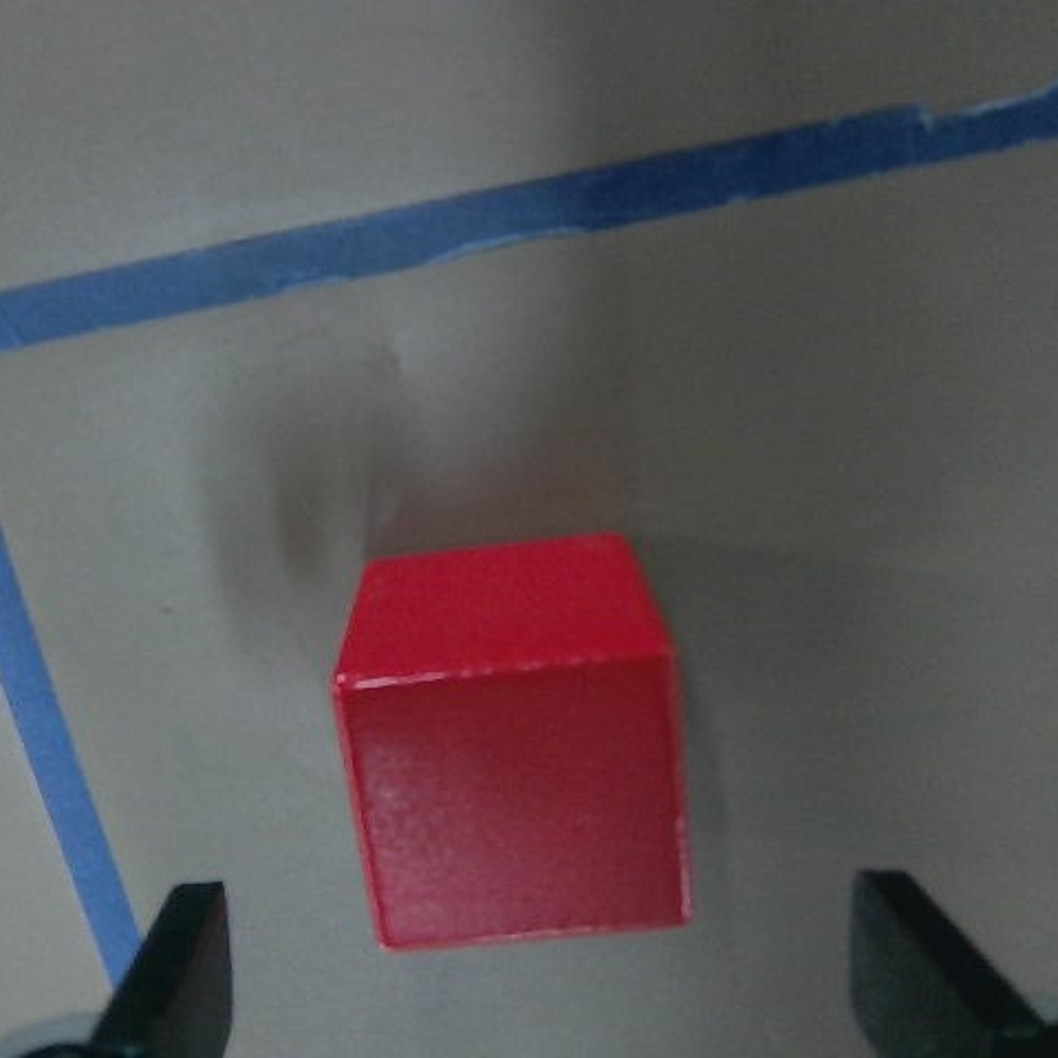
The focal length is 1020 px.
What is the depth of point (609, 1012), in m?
0.224
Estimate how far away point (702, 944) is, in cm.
21.8
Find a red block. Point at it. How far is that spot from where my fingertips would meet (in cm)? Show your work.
Where the fingertips would meet: pixel (532, 899), depth ≈ 16.0 cm
Red block: pixel (503, 673), depth ≈ 14.5 cm
Ahead = object depth − fingertip depth = 14.5 − 16.0 = -1.5 cm
Right of the fingertips ≈ -0.5 cm
Down from the fingertips ≈ -3.8 cm
Straight-line distance = √(ahead² + right² + down²) = √((-1.5)² + (-0.5)² + (-3.8)²) = 4.1 cm
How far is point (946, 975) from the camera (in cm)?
11.6
